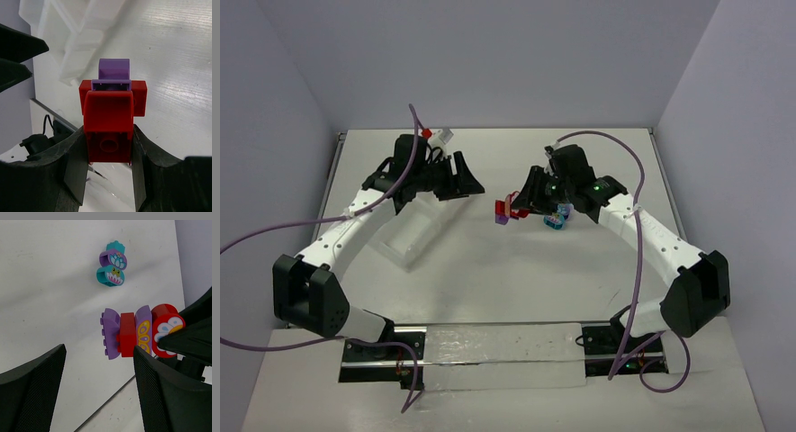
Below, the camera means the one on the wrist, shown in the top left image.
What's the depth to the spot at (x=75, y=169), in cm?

9 cm

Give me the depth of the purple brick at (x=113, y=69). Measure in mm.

172 mm

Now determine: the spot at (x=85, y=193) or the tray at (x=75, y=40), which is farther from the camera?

the spot at (x=85, y=193)

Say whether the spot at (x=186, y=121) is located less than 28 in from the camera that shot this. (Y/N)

Y

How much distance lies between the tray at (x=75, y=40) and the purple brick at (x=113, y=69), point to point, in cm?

20 cm

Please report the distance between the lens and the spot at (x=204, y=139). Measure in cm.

28 cm

